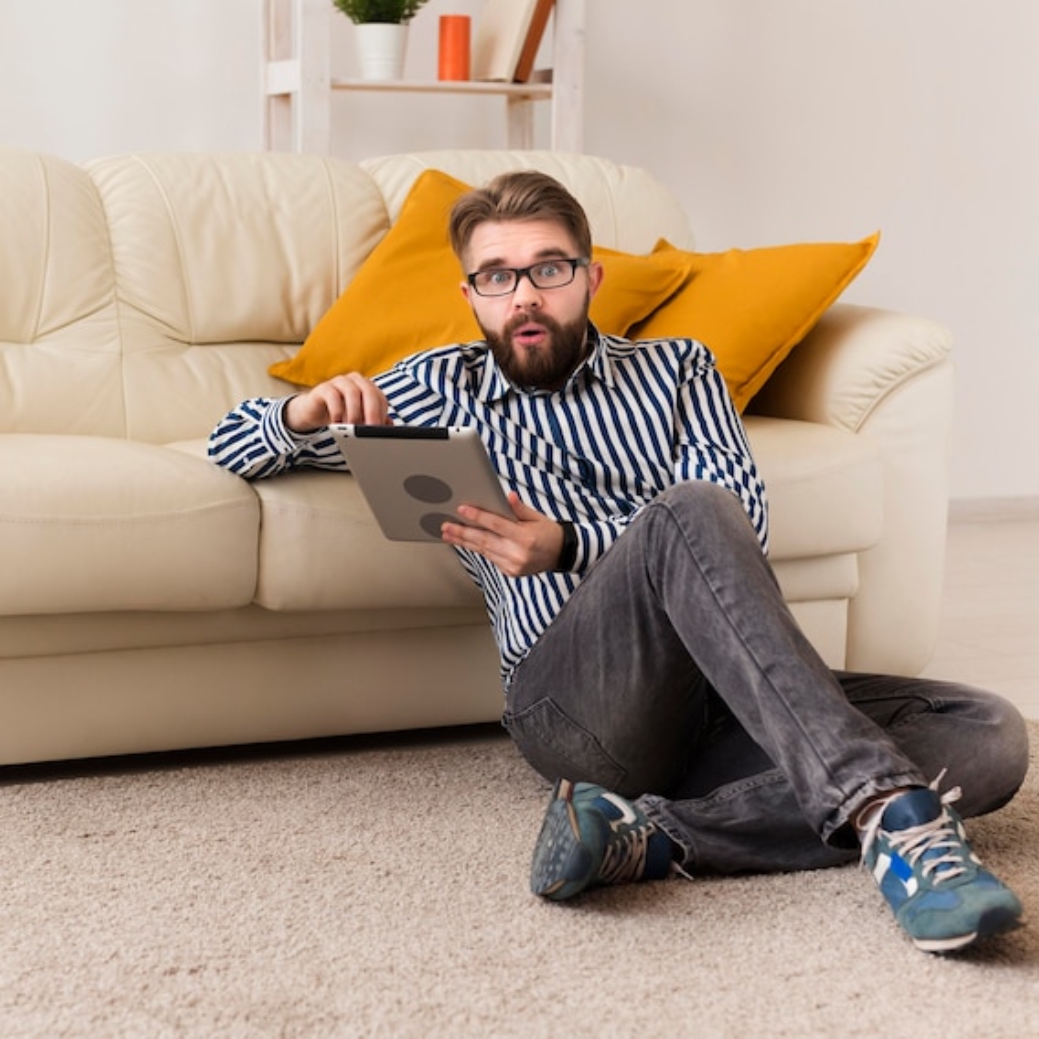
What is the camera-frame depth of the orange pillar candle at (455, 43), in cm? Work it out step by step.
Edge pixels: (455, 13), (453, 82)
Real size across the view: about 15.1 cm
Size in the image = sqrt((455 - 453)^2 + (82 - 13)^2) = 69 px
Focal length: about 1690 px
Distance from the camera = focal length * real size / size in the image = 1690 * 15.1 / 69 = 369.8 cm
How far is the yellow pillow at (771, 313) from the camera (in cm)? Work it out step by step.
Edge pixels: (878, 235), (734, 405)
Real size across the view: about 35.7 cm
Size in the image = sqrt((878 - 734)^2 + (405 - 235)^2) = 223 px
Distance from the camera = focal length * real size / size in the image = 1690 * 35.7 / 223 = 270.6 cm
